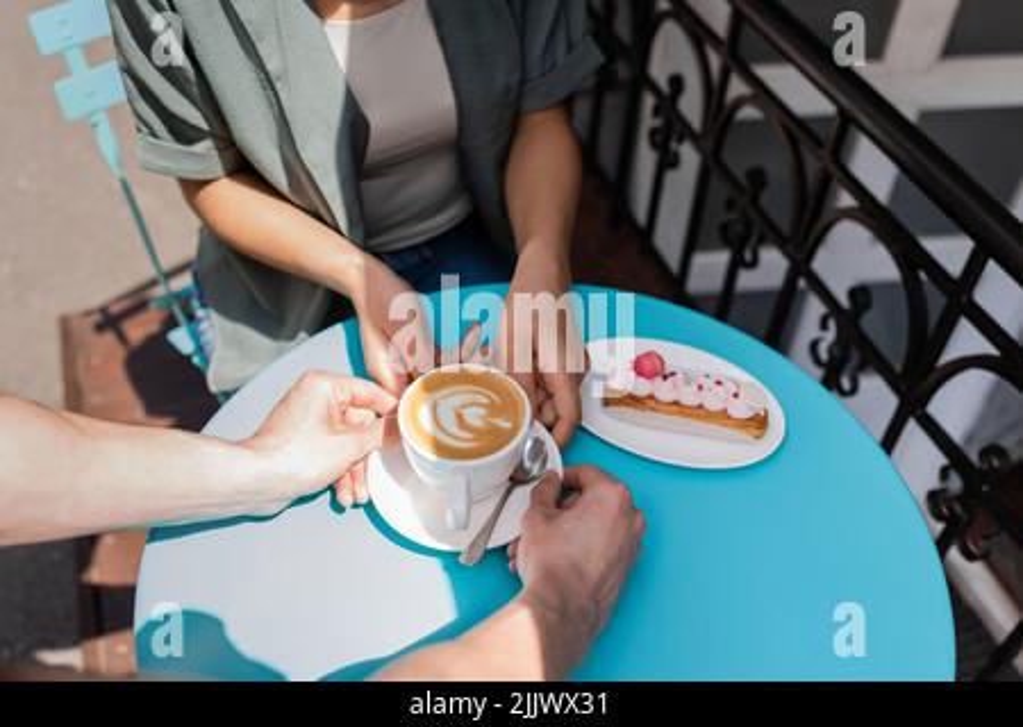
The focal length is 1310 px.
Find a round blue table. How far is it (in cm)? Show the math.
Location: (683, 596)
Edge pixels: (144, 575), (928, 541)
Size in pixels = sqrt((928 - 144)**2 + (575 - 541)**2) = 785 px
True size ~ 63.8 cm
Depth = focal length * true size / size in pixels = 1310 * 63.8 / 785 = 106.5 cm
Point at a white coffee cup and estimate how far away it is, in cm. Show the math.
Location: (462, 471)
Edge pixels: (455, 528), (473, 364)
Size in pixels = sqrt((473 - 455)**2 + (528 - 364)**2) = 165 px
True size ~ 13.1 cm
Depth = focal length * true size / size in pixels = 1310 * 13.1 / 165 = 104.0 cm
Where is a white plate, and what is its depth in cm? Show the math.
Location: (674, 430)
Edge pixels: (585, 380), (776, 448)
Size in pixels = sqrt((776 - 585)**2 + (448 - 380)**2) = 203 px
True size ~ 18.0 cm
Depth = focal length * true size / size in pixels = 1310 * 18.0 / 203 = 116.2 cm
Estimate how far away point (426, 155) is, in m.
1.42
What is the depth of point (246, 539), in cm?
108.8
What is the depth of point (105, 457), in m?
1.07
